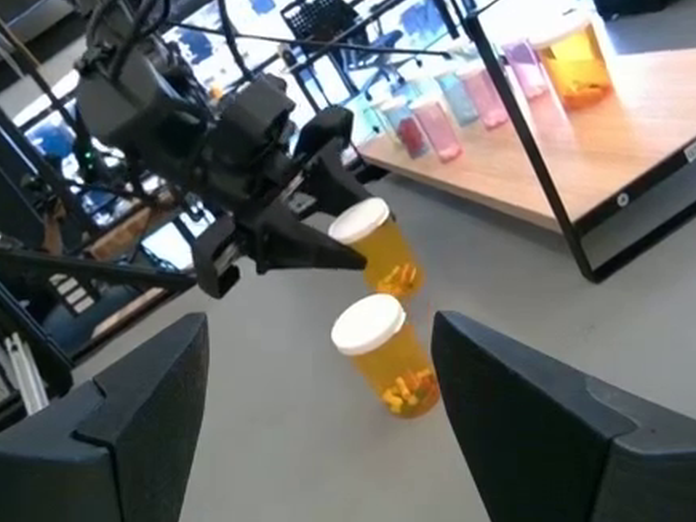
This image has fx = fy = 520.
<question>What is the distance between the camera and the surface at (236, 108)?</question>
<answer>34.8cm</answer>
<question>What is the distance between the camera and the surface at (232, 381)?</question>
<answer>49.0cm</answer>
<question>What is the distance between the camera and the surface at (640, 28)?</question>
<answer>322.8cm</answer>
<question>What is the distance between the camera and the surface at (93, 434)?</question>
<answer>5.8cm</answer>
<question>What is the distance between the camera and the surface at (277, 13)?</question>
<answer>312.5cm</answer>
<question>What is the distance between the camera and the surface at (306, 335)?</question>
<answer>49.2cm</answer>
